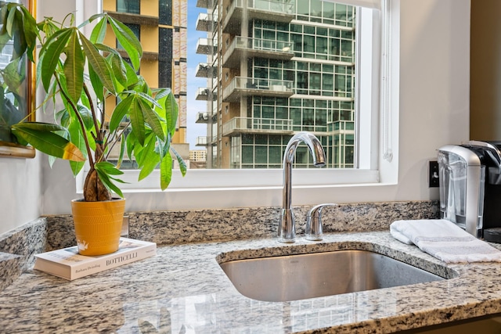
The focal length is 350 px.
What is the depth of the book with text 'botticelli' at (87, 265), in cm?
78.7
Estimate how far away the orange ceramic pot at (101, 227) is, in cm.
79.7
